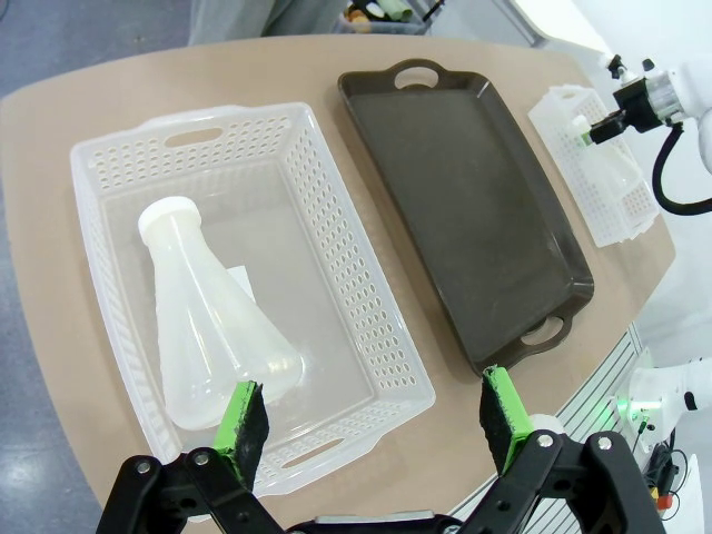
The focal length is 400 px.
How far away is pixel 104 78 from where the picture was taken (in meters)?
0.343

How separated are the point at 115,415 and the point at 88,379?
0.036 meters

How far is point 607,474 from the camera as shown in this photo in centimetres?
7.3

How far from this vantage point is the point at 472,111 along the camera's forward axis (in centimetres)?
55.7

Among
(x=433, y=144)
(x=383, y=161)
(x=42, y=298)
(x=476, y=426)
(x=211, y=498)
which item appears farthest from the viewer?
(x=433, y=144)

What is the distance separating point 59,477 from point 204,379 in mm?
1094

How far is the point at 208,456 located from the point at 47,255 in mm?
305

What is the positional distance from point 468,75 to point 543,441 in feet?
1.954

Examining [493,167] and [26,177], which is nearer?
[26,177]

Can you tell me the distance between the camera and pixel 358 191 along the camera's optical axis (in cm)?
43.3

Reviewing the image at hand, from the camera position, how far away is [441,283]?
436 millimetres

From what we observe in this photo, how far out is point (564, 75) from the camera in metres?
0.776

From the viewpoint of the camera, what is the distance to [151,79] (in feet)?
1.203

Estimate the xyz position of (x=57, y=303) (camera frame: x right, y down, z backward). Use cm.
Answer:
(-25.1, 2.7, -27.4)

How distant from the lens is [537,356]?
0.473 meters

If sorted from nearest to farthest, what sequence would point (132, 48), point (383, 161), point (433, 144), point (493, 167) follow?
point (383, 161)
point (433, 144)
point (493, 167)
point (132, 48)

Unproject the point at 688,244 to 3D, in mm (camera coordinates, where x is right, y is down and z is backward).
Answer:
(1267, -104, -1155)

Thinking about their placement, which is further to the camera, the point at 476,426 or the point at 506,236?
the point at 506,236

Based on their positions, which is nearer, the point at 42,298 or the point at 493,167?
the point at 42,298

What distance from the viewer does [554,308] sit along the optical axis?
50.6cm

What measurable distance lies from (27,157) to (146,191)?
0.141m

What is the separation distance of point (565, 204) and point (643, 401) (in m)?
0.514

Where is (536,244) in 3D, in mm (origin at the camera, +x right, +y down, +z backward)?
(255, -38, -526)
